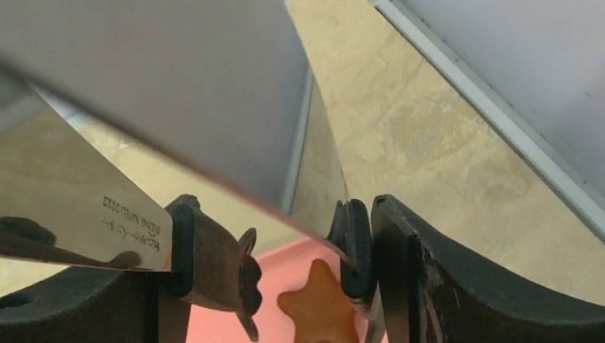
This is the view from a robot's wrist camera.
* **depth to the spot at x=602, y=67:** 25.1 centimetres
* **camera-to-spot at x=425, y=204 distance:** 28.5 centimetres
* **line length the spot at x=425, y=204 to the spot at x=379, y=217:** 15.4 centimetres
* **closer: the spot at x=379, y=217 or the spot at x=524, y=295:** The spot at x=524, y=295
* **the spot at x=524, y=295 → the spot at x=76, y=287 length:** 7.0 centimetres
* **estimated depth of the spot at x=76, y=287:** 8.1 centimetres
